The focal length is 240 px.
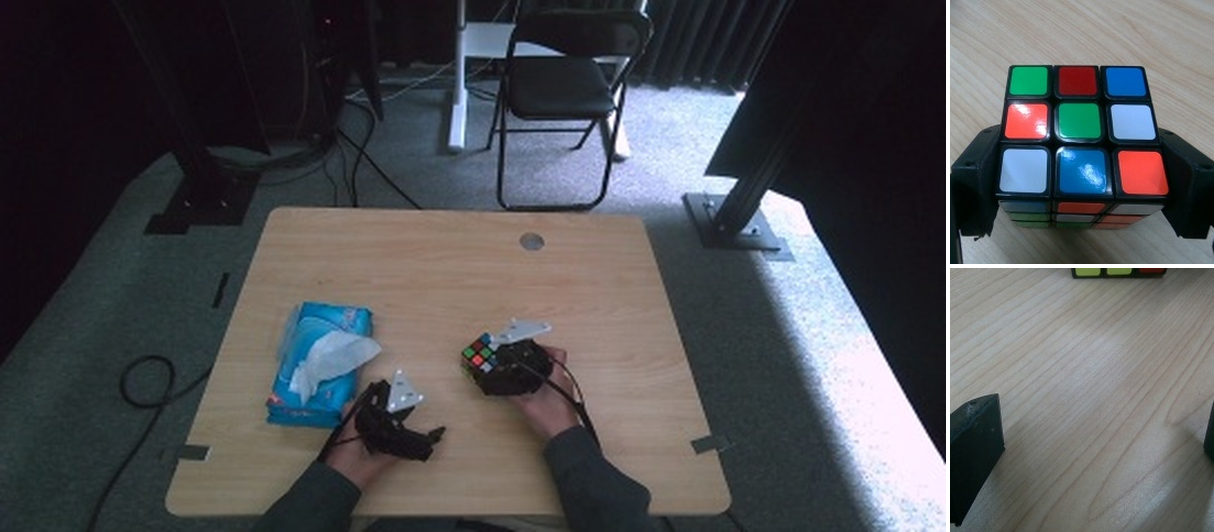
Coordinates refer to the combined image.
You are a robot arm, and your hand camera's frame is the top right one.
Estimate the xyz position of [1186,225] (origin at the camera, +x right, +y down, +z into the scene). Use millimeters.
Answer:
(29, 26, 70)

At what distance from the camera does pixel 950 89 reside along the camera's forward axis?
153mm

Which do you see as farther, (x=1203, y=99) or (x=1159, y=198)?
(x=1203, y=99)

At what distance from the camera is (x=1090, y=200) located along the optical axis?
2.59 inches

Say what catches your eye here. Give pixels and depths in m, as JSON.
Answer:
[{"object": "puzzle cube", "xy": [1080, 129], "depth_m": 0.074}]

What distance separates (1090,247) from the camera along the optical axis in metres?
0.12

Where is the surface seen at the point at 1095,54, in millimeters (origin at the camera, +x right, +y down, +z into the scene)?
(10, -58, 180)

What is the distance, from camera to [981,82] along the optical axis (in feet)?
0.52

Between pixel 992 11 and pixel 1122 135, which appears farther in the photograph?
pixel 992 11

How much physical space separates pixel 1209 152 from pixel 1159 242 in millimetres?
62

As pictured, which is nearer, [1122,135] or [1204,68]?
[1122,135]

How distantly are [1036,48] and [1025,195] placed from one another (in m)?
0.14

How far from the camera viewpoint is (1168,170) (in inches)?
3.01

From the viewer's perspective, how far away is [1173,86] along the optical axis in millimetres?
172

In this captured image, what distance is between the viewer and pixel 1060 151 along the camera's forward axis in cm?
7.0

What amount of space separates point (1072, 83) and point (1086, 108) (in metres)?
0.01

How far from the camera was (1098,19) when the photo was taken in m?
0.20
